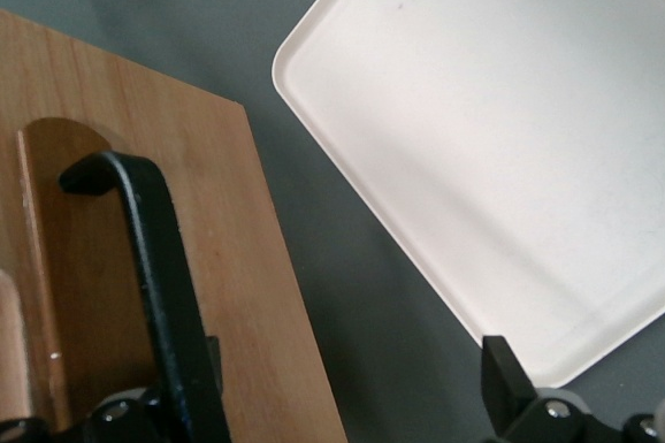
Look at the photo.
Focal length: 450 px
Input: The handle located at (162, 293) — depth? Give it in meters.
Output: 0.119 m.
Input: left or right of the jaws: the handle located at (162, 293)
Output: Left.
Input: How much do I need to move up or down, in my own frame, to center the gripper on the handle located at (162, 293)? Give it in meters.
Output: 0.030 m up.
